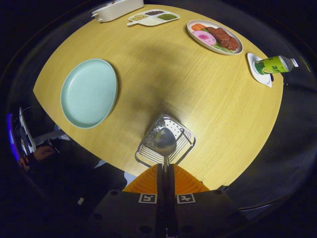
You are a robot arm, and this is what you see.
> What's the camera depth reading for the spoon at (165, 142)? Roughly is fine. Write numbers in words.
Sixteen centimetres.
> From this vantage point, how far off is pixel (187, 127)? Roughly is fine. Write numbers in words.
Twenty-seven centimetres.
> Depth to the light green plate at (88, 94), please. Roughly is fine. Write numbers in words.
Twenty-six centimetres.
> Find the distance between pixel (160, 100) and the spoon at (165, 142). Roughly is fine. Write numbers in words.
Fourteen centimetres.
> Say the depth of pixel (185, 51). Roughly is fine. Write numbers in words.
Twenty-four centimetres.
> how far pixel (104, 154) from the light green plate at (88, 94)
Roughly is fine. Write numbers in words.
Twenty-one centimetres.
> What's the 3D distance pixel (104, 130) to pixel (148, 91)? Roughly is fine. Write numbers in words.
Seventeen centimetres.
> what depth is pixel (104, 154) at
Roughly is fine. Write numbers in words.
Twenty-nine centimetres.
